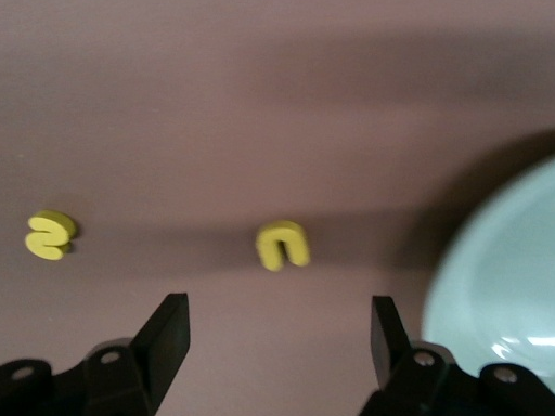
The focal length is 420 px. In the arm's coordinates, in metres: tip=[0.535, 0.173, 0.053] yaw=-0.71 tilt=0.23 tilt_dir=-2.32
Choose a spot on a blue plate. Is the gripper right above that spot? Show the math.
Blue plate: pixel (542, 288)
Spot straight below the gripper: (289, 243)
Error right in the image ≈ 0.138 m
Error up in the image ≈ -0.033 m
Image right, in the arm's axes = (cos(yaw), sin(yaw)) = (cos(-0.71), sin(-0.71)) = (0.758, -0.652)
Image up, in the arm's axes = (-sin(yaw), cos(yaw)) = (0.652, 0.758)
Move = error right × image right + error up × image up = 0.138 × (0.758, -0.652) + (-0.033) × (0.652, 0.758) = (0.083, -0.115) m
Target = tip + move = (0.535, 0.173) + (0.083, -0.115) = (0.618, 0.058) m
Length of the move = √(0.083² + (-0.115)²) = 0.142 m
Lined up (within 0.02 m)? 0.142 ≥ 0.02, so no
